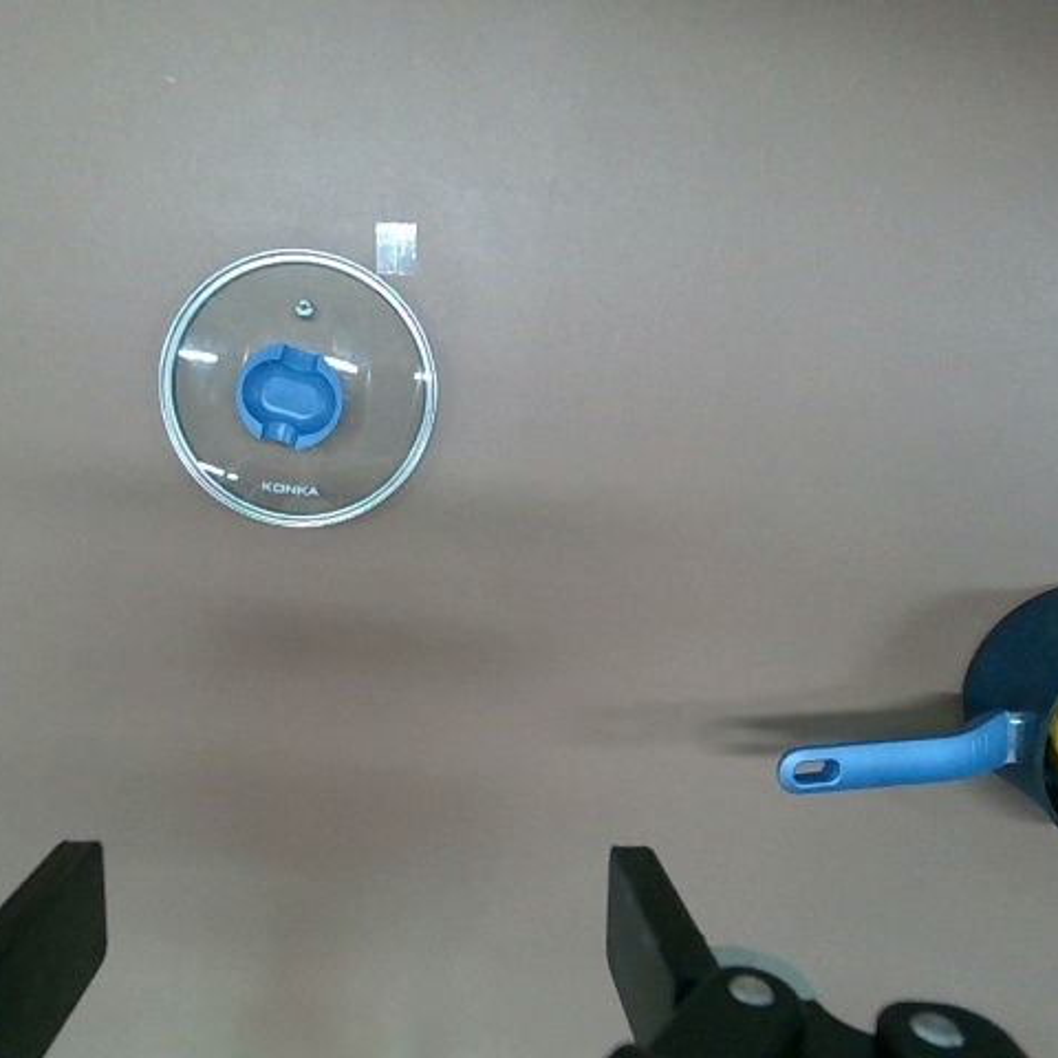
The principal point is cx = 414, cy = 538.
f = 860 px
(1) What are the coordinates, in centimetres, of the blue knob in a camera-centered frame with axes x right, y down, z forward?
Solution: (-7.1, -8.3, 48.0)
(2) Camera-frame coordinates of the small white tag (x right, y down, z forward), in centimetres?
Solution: (-1.2, -18.1, 52.0)
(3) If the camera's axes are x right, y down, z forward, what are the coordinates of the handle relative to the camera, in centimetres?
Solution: (35.3, 12.6, 52.1)
